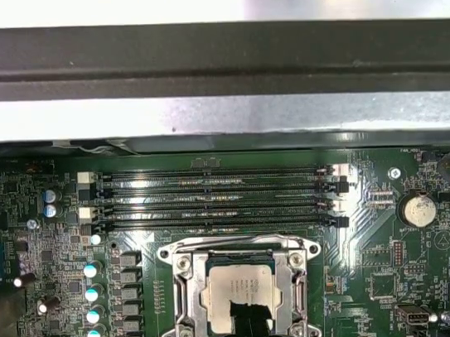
narrower than 0.042 metres, the round coin battery seen at <418, 209>?
(A) Yes (B) No

(A) Yes

Need depth of the cpu seen at <243, 291> from the camera.
(A) 0.133 metres (B) 0.204 metres (C) 0.087 metres (D) 0.311 metres

(B) 0.204 metres

